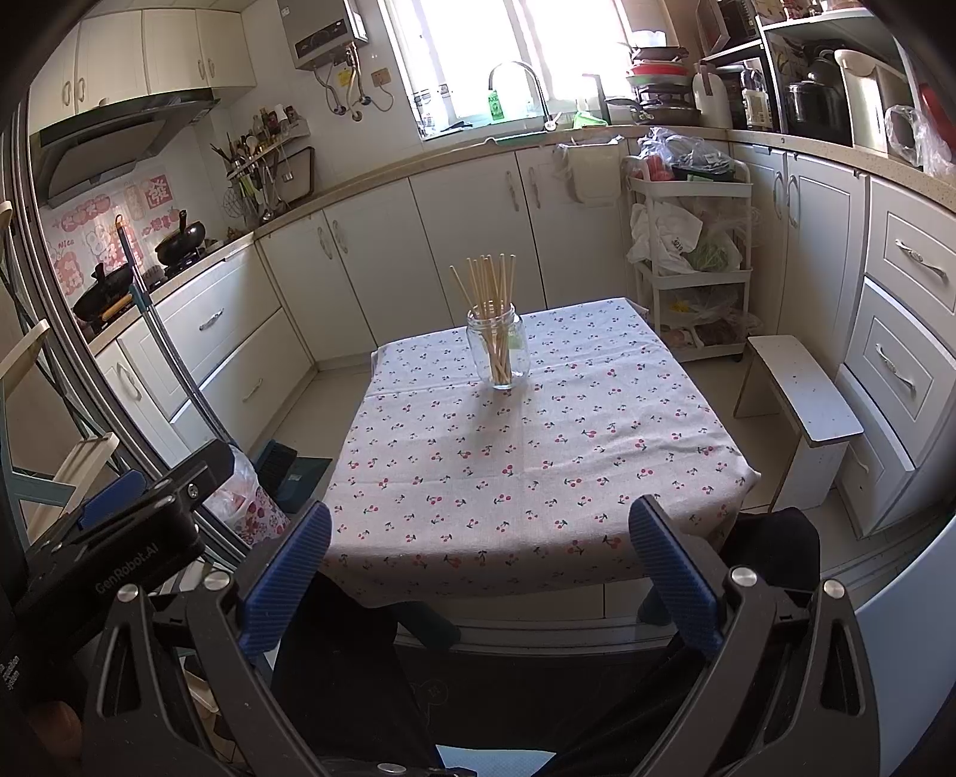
In camera terms, the target is the jar at <496, 341>: what left/right, up/down and forward/back move should the cloth at <463, 486> make to get there?
Answer:
42 mm to the right, then 183 mm up, then 88 mm forward
is the jar more than 37 mm across
(yes/no)
Answer:
yes
